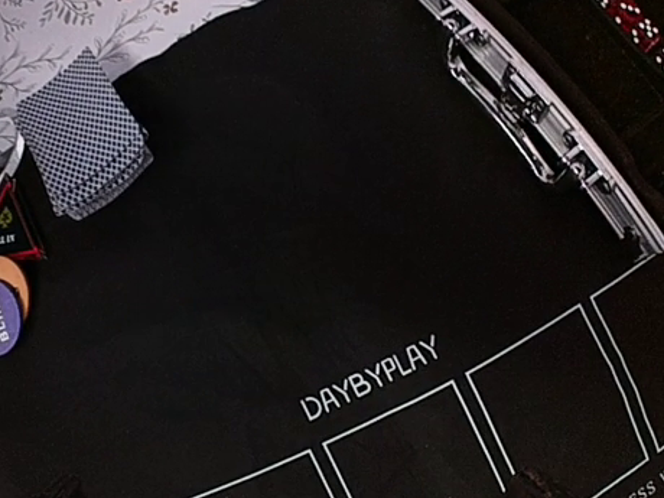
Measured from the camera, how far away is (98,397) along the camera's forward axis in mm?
238

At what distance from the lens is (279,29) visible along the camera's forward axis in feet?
0.89

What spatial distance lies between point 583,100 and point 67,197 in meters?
0.26

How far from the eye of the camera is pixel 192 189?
0.845ft

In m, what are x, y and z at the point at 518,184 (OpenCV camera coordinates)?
(0.097, -0.033, 0.242)

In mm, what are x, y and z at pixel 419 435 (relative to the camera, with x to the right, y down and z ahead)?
(43, 89, 222)

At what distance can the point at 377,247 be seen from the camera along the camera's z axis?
242mm

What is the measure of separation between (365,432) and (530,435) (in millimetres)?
82

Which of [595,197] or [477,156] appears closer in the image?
[595,197]

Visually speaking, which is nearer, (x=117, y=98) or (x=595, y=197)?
(x=595, y=197)

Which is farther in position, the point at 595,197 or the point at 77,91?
the point at 77,91

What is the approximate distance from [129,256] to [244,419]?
108 mm

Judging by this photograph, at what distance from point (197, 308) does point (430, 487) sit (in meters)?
0.15

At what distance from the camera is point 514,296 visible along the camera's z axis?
231 millimetres

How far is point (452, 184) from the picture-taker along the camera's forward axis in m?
0.24

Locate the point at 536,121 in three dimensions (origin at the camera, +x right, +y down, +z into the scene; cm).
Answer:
(10.4, -6.3, 22.9)

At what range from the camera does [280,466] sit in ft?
0.74

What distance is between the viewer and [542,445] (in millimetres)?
215

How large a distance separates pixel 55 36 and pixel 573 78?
345 millimetres

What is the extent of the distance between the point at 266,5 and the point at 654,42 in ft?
0.78

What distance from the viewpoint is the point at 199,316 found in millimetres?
243
